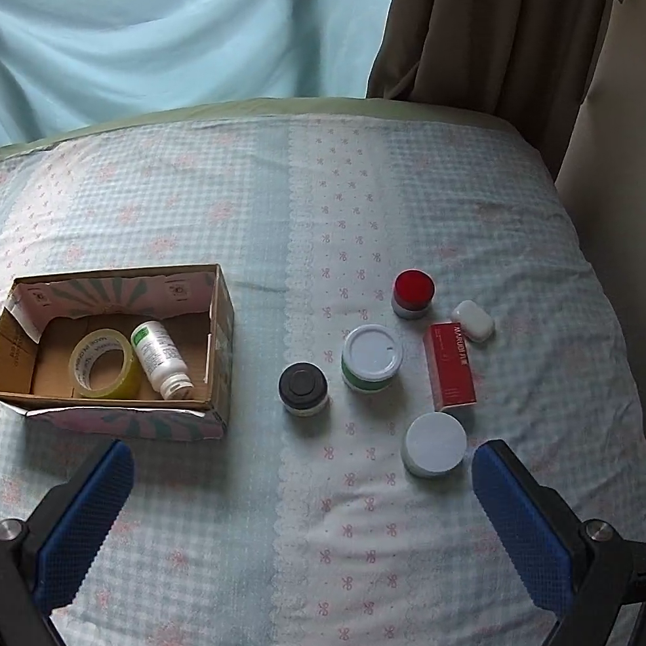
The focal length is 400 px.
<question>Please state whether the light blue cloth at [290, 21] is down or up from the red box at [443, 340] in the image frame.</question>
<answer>Up</answer>
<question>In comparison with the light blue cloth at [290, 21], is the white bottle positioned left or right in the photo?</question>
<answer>Left</answer>
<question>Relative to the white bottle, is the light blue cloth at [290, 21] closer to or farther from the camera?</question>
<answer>Farther</answer>
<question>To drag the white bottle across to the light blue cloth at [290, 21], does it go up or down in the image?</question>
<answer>Up</answer>
